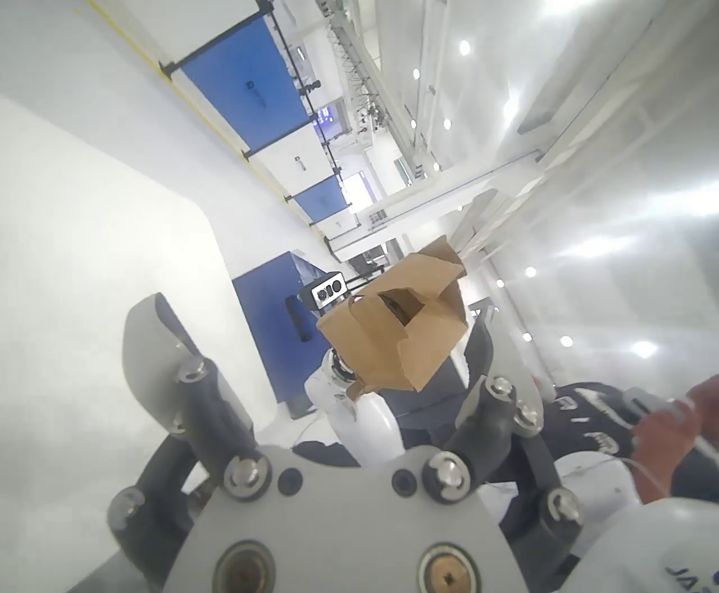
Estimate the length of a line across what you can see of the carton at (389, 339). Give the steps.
Real size ~ 11.6 cm
Edge pixels: (349, 368), (459, 291)
Apparent size = sqrt((459 - 349)**2 + (368 - 291)**2) = 134 px
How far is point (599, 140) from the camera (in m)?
4.595
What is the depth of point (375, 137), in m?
6.693
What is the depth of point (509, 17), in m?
3.667
